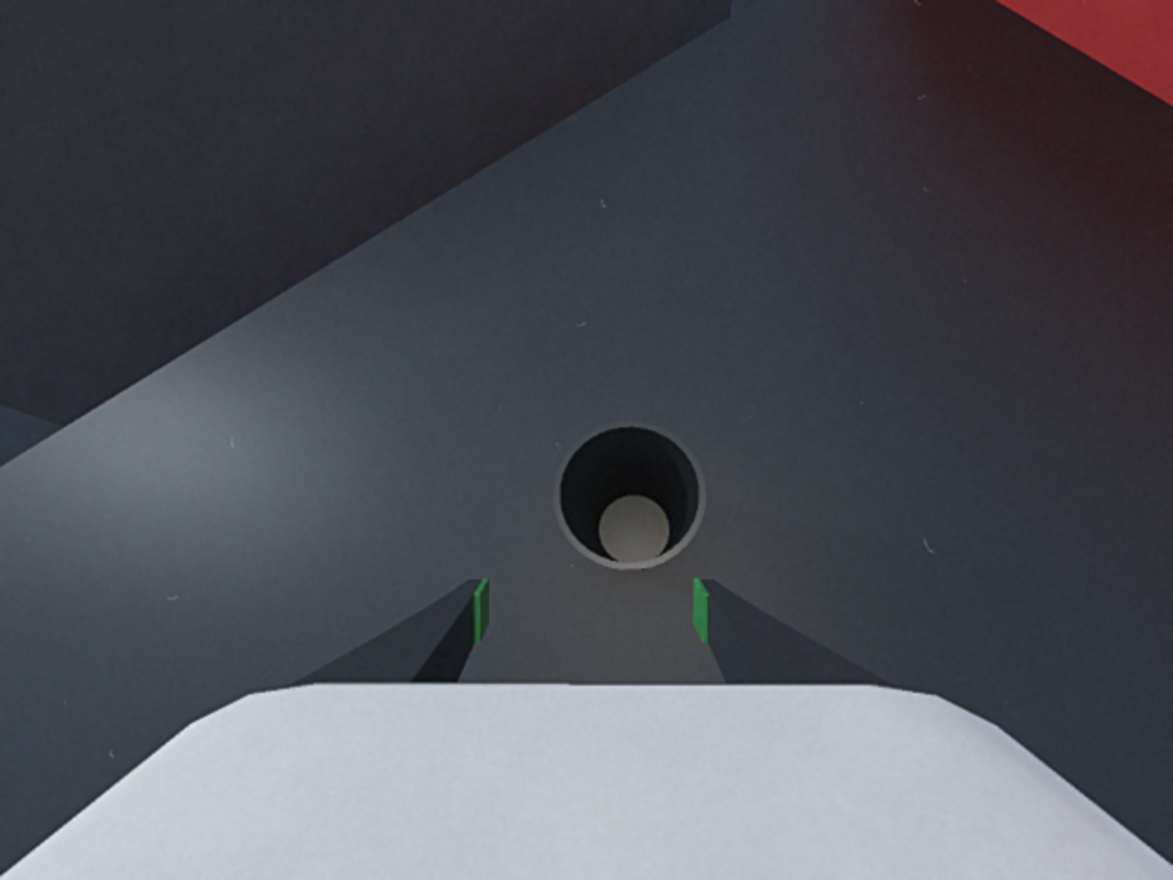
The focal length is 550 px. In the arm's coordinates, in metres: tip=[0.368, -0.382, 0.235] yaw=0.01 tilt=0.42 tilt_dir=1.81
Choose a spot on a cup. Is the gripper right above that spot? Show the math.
Cup: pixel (629, 495)
Going straight down, the gripper lands at: (620, 617)
Error right in the image ≈ 0.007 m
Error up in the image ≈ 0.074 m
Image right, in the arm's axes = (cos(yaw), sin(yaw)) = (cos(0.01), sin(0.01)) = (1.000, 0.010)
Image up, in the arm's axes = (-sin(yaw), cos(yaw)) = (-0.010, 1.000)
Move = error right × image right + error up × image up = 0.007 × (1.000, 0.010) + 0.074 × (-0.010, 1.000) = (0.006, 0.074) m
Target = tip + move = (0.368, -0.382) + (0.006, 0.074) = (0.374, -0.308) m
Distance to move = √(0.006² + 0.074²) = 0.074 m
Lined up (within 0.02 m)? 0.074 ≥ 0.02, so no
